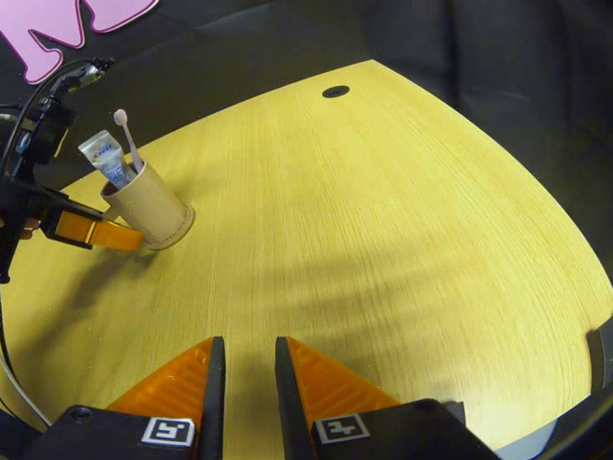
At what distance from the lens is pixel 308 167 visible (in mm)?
385

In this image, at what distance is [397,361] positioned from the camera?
194 millimetres

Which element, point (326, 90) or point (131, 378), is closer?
point (131, 378)

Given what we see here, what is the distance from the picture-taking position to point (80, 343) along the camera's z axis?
276 mm

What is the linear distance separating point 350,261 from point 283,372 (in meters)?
0.163

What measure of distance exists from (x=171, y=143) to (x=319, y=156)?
15.64 inches

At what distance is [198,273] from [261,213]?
0.107 meters

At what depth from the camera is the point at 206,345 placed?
0.137 m

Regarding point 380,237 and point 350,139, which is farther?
point 350,139

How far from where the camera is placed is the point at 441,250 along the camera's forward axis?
245 millimetres

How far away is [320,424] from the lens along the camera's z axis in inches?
2.97

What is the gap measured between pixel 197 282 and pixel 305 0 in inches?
24.15

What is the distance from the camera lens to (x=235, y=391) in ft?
0.680

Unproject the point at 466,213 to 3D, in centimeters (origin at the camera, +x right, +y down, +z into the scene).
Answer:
(15.7, -1.4, 26.0)

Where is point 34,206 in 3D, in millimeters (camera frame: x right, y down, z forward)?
(-234, -20, 181)

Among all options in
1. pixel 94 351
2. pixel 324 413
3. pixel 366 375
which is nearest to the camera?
pixel 324 413

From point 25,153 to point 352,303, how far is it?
0.336 meters

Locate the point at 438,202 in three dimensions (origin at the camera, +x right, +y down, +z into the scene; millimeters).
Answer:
(135, -28, 281)

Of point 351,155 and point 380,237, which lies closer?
point 380,237

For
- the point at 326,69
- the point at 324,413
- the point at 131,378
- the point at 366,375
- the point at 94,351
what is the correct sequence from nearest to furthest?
the point at 324,413, the point at 366,375, the point at 131,378, the point at 94,351, the point at 326,69

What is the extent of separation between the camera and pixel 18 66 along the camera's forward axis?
1.036ft

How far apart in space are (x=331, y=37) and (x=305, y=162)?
39.3cm

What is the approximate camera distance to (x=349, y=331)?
0.730 ft
